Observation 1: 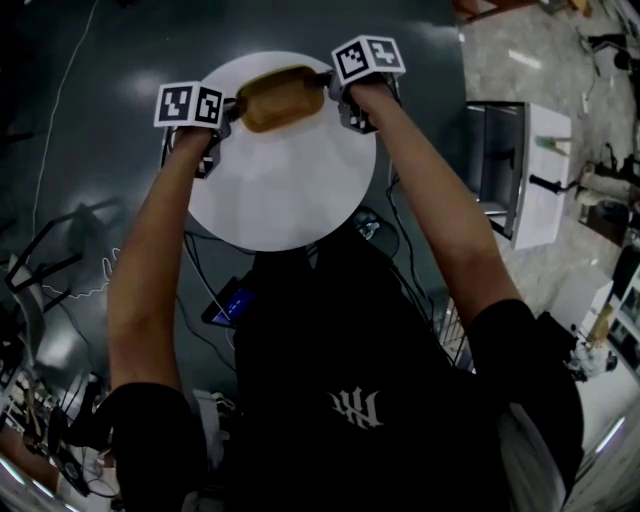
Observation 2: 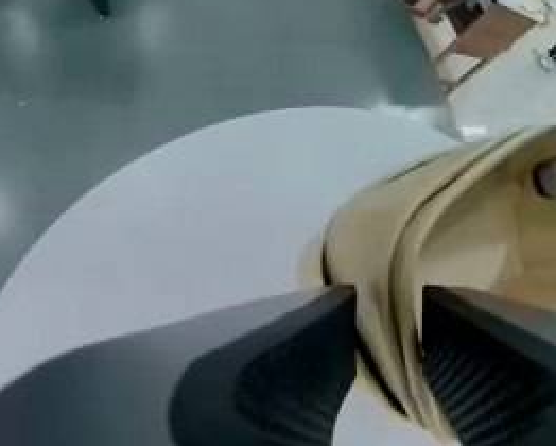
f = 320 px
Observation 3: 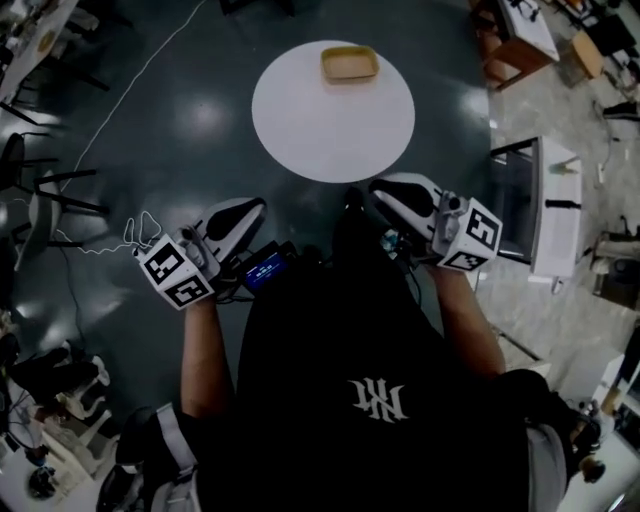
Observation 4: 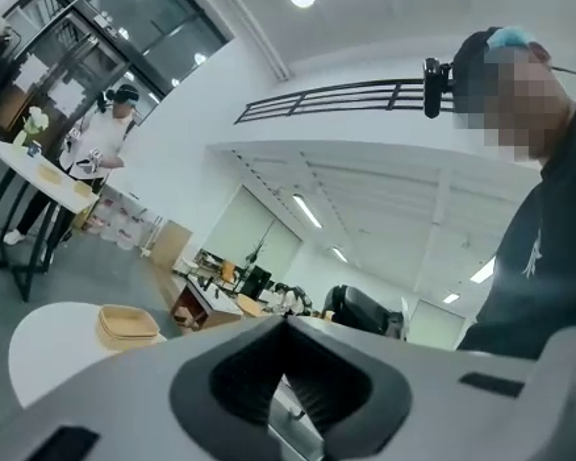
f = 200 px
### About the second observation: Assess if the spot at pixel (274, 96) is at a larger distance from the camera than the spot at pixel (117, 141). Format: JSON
{"result": true}

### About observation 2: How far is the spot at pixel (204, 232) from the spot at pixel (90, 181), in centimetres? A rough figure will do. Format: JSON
{"result_cm": 71}

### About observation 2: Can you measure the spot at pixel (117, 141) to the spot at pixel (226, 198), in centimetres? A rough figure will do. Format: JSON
{"result_cm": 74}

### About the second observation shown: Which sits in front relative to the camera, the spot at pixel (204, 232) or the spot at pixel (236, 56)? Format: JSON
{"result": "spot at pixel (204, 232)"}

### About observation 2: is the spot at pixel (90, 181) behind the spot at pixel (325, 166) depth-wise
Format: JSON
{"result": true}

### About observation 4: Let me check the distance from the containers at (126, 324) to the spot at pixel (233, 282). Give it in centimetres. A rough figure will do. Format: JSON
{"result_cm": 469}

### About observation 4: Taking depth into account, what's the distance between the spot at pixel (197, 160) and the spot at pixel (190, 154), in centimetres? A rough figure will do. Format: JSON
{"result_cm": 19}

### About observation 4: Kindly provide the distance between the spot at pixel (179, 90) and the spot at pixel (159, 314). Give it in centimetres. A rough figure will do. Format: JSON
{"result_cm": 363}

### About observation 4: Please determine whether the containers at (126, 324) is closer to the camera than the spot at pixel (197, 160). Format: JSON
{"result": true}

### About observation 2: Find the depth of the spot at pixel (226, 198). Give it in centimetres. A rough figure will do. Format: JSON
{"result_cm": 18}

